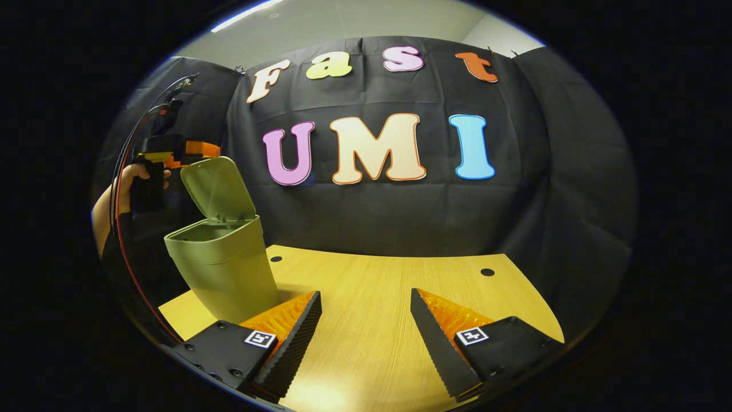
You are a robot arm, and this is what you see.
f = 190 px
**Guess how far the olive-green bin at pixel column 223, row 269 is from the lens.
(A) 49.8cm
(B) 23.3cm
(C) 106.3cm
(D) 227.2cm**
(B)

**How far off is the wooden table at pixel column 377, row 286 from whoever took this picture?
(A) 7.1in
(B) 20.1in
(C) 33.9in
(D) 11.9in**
(B)

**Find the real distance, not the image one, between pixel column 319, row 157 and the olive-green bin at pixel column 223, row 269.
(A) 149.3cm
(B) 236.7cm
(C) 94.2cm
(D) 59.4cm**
(D)

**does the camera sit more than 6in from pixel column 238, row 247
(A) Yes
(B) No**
(A)

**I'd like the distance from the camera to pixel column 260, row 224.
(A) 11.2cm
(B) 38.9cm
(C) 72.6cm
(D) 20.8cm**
(B)

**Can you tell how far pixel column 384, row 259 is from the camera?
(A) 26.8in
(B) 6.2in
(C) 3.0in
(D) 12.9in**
(A)

